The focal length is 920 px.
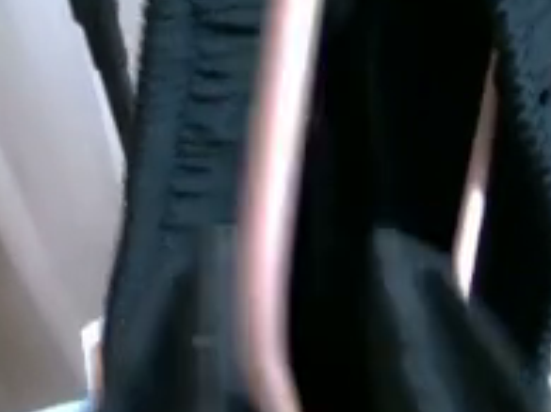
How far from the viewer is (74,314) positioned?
1.27 meters

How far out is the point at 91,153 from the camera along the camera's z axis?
1140 millimetres

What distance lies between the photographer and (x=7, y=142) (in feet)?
3.32

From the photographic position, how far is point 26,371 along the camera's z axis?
1.24 meters
